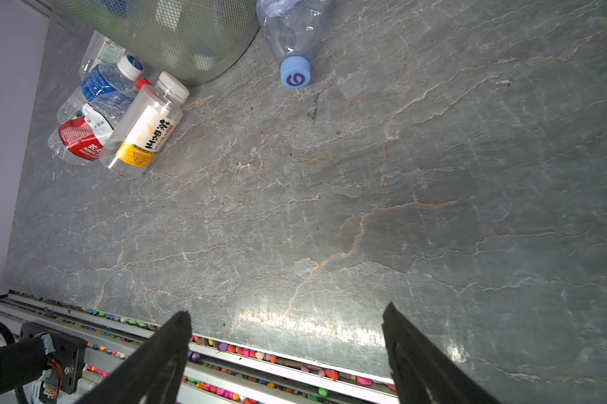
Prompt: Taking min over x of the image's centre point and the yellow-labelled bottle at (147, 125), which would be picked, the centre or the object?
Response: The object.

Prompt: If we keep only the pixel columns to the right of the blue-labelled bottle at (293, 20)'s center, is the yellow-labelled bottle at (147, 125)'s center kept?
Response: No.

